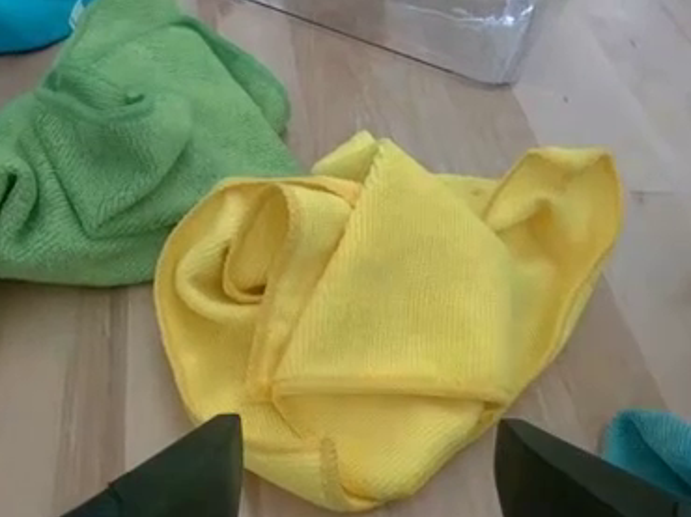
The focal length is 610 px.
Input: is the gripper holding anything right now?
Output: no, it looks empty
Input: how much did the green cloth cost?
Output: can't tell from the photo
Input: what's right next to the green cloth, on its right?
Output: a crumpled yellow cloth
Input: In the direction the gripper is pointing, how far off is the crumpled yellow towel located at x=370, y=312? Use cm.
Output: approx. 11.1 centimeters
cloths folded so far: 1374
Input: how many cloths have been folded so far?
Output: 1374 cloths have been folded so far.
